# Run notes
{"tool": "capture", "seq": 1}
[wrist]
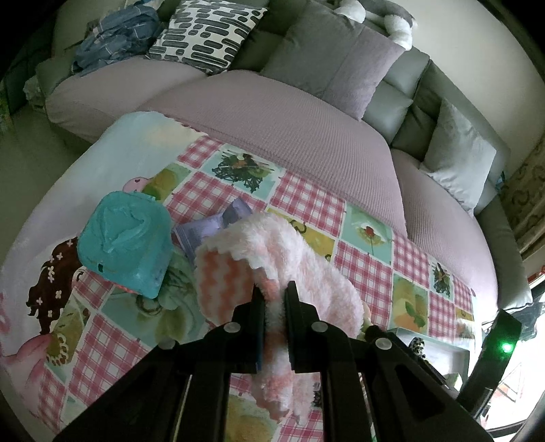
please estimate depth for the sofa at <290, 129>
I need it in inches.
~18.4 in.
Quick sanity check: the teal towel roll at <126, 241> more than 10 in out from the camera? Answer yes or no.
No.
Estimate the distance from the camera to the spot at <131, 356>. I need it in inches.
~6.3 in.
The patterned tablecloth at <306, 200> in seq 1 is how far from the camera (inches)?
~13.2 in.
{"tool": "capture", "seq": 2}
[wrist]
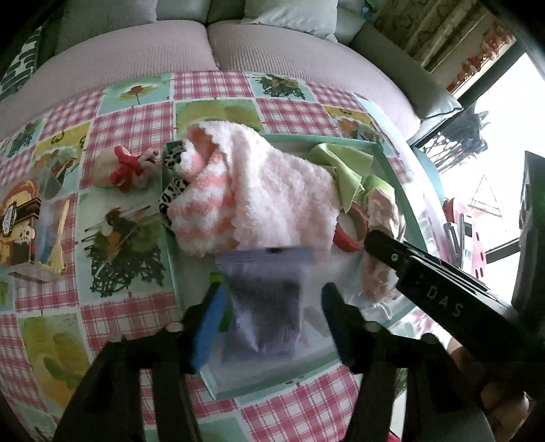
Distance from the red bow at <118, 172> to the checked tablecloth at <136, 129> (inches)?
~3.0 in.
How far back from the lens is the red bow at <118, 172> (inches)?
~6.0 in.
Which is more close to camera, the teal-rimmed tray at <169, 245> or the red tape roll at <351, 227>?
The teal-rimmed tray.
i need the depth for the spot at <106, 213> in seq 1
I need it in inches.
~5.6 in.
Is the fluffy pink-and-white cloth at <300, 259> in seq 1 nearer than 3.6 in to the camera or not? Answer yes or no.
No.
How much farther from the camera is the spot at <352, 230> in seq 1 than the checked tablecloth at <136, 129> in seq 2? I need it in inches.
5.5 in.
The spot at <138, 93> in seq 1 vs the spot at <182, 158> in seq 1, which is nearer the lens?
The spot at <182, 158> in seq 1.
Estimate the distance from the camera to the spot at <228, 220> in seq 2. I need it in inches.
~5.8 in.
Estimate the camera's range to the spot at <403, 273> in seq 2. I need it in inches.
~5.1 in.
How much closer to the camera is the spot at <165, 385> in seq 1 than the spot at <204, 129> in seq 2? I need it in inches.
3.9 in.
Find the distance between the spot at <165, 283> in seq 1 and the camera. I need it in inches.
~8.6 in.
